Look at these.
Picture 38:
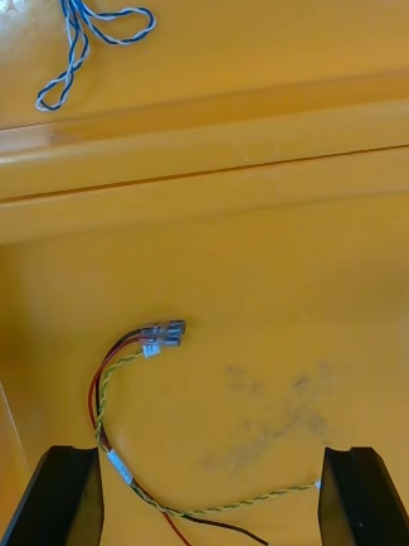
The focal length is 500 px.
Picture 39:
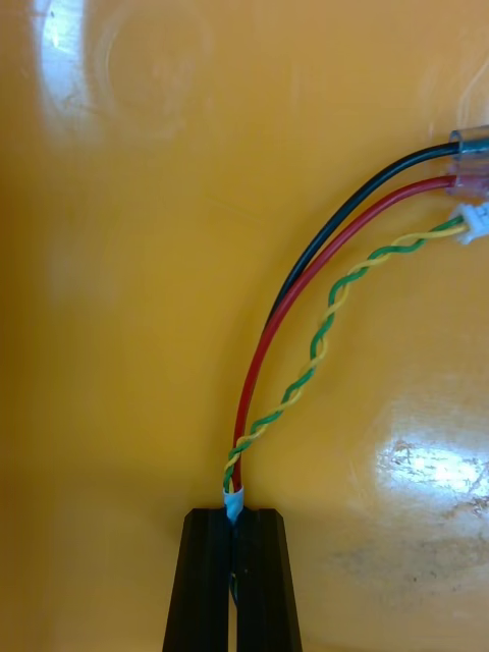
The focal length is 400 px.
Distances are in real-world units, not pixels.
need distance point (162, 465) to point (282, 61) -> 3 inches
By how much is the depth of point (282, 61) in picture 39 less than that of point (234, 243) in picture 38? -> 7 inches
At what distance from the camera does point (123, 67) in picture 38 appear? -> 8 inches
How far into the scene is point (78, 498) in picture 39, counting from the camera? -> 4 inches
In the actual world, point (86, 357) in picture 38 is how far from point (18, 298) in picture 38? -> 2 inches
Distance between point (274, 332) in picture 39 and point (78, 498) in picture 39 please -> 3 inches
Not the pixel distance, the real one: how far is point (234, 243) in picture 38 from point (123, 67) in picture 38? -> 4 inches
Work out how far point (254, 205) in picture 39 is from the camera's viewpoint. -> 3 inches
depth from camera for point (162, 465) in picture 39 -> 4 inches
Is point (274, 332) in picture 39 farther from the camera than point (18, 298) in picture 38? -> no
